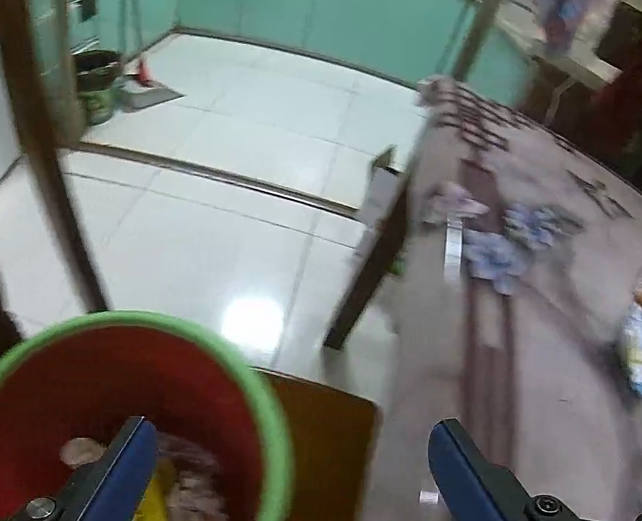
> How far apart, point to point, are the table at [535, 471] and the spot at pixel [599, 43]? Tell me briefly.
About 1090 millimeters.
> How far apart, point to point, are the spot at pixel [88, 379] and the spot at pixel [150, 130]? Tell me briefly.
About 1456 millimeters.
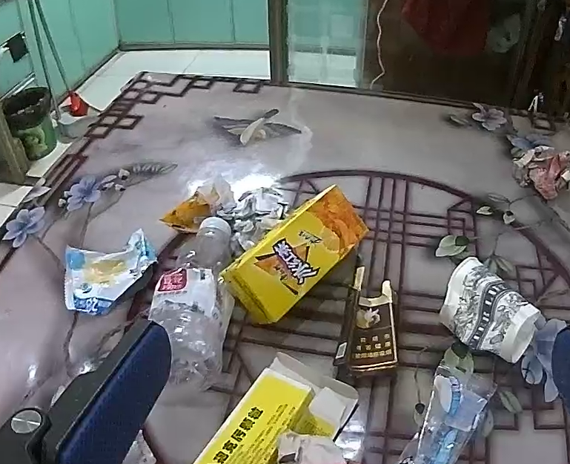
> How far apart, point to point, are the spot at pixel [297, 145] and the yellow carton at [296, 255]? Tell me briefly.
About 241 millimeters.
> How far apart, point to point, are the flat yellow box at [251, 442] and the crushed paper cup at [485, 306]? Tell me briefly.
About 215 millimeters.
